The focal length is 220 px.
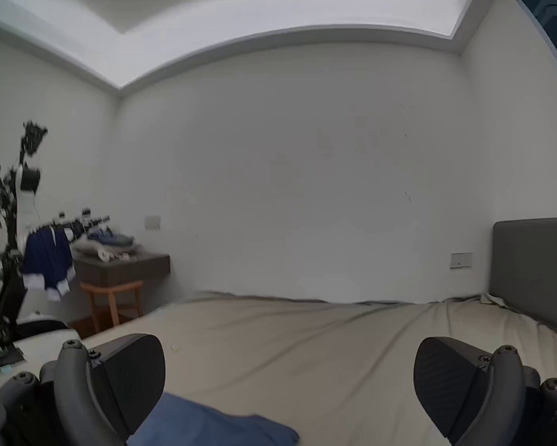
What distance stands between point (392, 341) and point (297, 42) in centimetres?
196.6

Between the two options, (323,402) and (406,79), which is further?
(406,79)

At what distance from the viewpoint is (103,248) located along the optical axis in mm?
1175

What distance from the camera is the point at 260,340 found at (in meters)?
0.792

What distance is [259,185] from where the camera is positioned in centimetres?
139.9

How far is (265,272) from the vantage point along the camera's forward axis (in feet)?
4.519

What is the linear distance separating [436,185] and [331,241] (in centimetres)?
75.2

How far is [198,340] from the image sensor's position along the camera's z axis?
0.764m

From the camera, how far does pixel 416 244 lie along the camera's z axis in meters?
1.161

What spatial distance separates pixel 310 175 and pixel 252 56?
109.5 centimetres

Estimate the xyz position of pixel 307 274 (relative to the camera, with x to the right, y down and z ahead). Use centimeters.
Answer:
(17.6, 31.3, 131.5)

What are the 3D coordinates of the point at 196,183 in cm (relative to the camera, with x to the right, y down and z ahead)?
(-58.1, -28.2, 151.0)

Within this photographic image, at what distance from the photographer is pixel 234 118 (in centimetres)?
145.4

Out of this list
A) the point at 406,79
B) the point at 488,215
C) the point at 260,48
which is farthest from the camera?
the point at 260,48

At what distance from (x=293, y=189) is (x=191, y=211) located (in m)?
0.738

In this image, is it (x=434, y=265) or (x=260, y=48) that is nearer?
(x=434, y=265)

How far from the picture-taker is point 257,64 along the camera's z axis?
1.425 meters
